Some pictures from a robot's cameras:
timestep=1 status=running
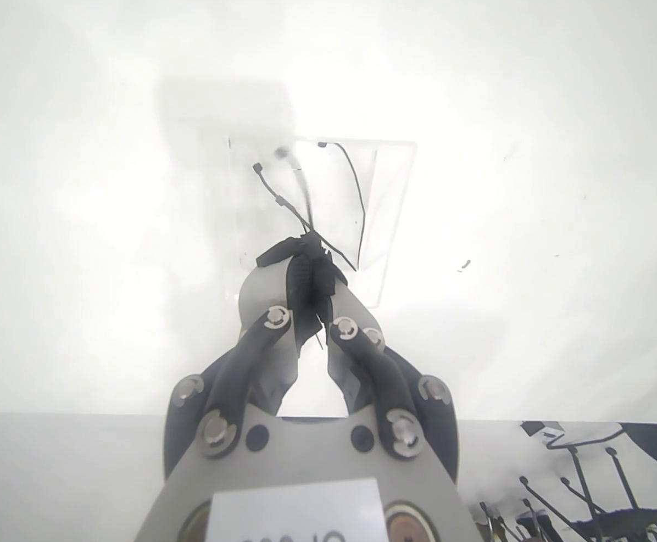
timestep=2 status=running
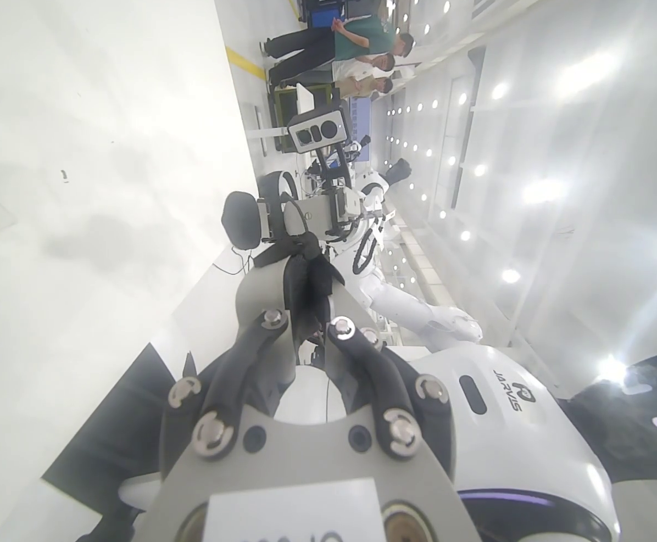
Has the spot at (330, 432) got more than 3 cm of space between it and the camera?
Yes

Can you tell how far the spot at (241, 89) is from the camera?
Roughly 209 cm

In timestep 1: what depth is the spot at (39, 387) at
Roughly 20 cm

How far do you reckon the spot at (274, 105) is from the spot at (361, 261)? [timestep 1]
Roughly 11 cm

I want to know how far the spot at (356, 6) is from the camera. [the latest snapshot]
Roughly 434 cm

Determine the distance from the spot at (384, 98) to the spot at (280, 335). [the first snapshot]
Roughly 14 cm

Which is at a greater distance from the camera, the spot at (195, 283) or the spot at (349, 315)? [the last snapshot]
The spot at (195, 283)

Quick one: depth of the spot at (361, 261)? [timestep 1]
Roughly 19 cm

